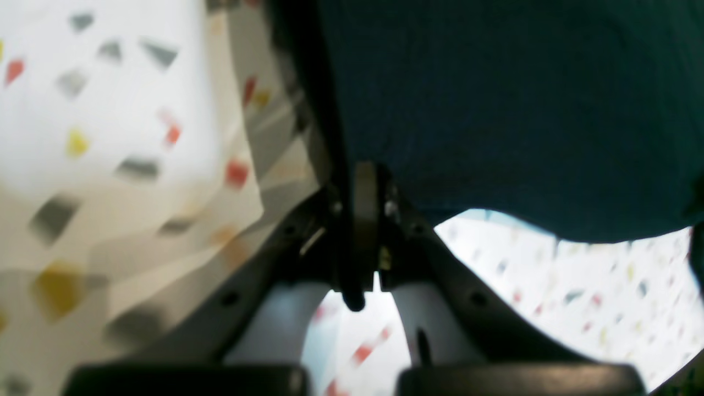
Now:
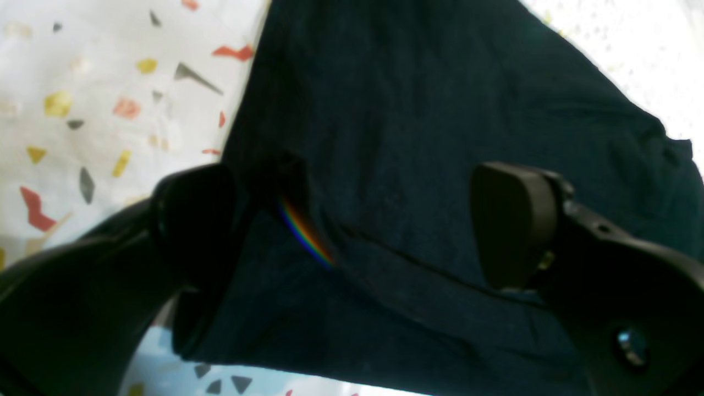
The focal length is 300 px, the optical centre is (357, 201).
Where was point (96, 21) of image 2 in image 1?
out of view
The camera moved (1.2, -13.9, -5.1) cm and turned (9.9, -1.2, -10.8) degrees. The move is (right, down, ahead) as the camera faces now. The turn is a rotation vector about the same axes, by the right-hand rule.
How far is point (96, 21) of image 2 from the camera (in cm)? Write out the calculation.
Same point in image 1: out of view, so can't triangulate
Depth ≈ 13.6 cm
